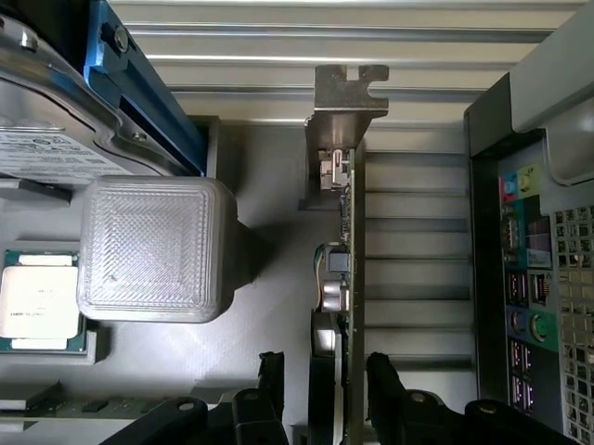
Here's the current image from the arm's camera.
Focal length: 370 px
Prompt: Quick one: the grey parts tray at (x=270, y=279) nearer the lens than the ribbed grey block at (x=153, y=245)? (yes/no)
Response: no

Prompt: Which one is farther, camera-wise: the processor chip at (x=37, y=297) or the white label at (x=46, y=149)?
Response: I think the processor chip.

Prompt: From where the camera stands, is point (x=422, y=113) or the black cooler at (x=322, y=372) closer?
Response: The black cooler at (x=322, y=372) is closer.

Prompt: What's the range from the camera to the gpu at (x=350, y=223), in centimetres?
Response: 13.3 centimetres or so.

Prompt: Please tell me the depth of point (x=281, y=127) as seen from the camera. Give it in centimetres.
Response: It's about 22.0 centimetres away.

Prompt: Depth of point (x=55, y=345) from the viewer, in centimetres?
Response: 19.1 centimetres.

